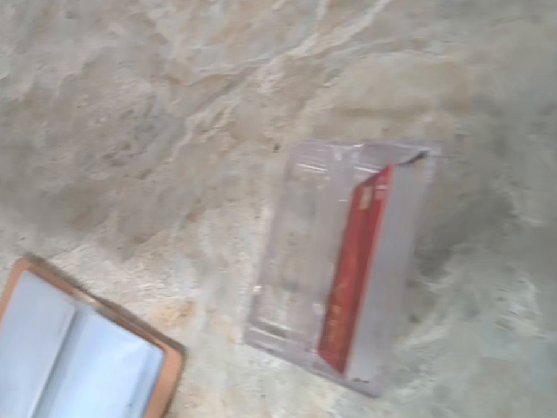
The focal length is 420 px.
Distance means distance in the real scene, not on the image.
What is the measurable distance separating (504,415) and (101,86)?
33.7 cm

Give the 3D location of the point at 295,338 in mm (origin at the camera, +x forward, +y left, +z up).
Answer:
(249, -8, -72)

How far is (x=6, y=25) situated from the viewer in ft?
1.246

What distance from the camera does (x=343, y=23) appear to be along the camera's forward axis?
0.289m

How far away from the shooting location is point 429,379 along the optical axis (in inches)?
9.04

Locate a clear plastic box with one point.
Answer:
(298, 235)

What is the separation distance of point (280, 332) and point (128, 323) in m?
0.108

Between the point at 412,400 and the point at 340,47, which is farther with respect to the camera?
the point at 340,47

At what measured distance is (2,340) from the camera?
0.976ft

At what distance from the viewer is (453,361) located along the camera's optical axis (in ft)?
0.752

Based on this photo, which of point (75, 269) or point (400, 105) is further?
point (75, 269)

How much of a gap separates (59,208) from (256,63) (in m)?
0.187

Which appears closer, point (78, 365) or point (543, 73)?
point (543, 73)

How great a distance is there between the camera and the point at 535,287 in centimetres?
23.0

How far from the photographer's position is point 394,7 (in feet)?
0.930

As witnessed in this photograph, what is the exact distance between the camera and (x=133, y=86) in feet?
1.055

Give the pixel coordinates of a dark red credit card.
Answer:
(352,273)

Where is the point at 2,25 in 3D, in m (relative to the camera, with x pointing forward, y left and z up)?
(0.381, 0.277, 0.171)

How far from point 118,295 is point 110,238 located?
0.041 meters
